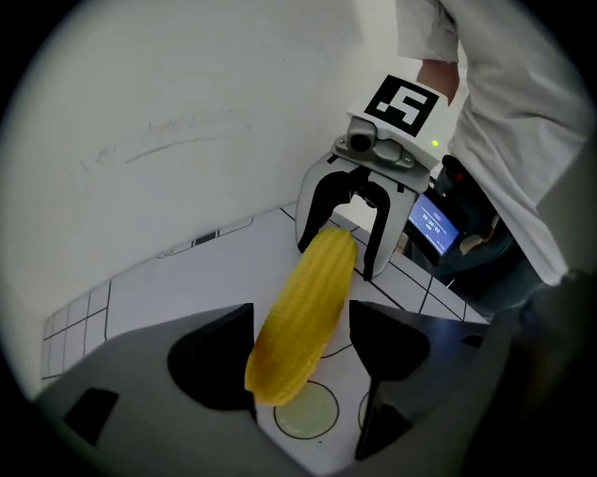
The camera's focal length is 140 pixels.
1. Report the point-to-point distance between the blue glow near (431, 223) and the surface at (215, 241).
36.9 cm.
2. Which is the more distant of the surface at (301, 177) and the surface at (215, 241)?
The surface at (301, 177).
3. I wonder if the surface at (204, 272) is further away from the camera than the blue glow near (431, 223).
Nope.
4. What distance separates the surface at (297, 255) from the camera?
17.5 cm.
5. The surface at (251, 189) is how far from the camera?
20.1 cm.
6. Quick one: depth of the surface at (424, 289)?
14.2 cm.
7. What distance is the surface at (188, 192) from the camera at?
14.7 cm.
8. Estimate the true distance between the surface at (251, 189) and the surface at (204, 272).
13.1 cm.
